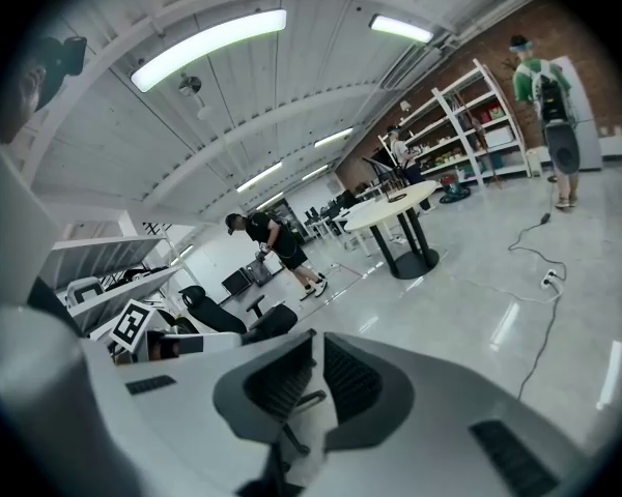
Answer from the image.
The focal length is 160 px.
| the spot at column 417, row 152 distance from lens | 2.0 metres |
| the spot at column 382, row 169 distance from lens | 1.2 metres |
| the spot at column 320, row 280 distance from lens | 2.3 metres |
| the spot at column 220, row 169 distance from lens | 2.7 metres |
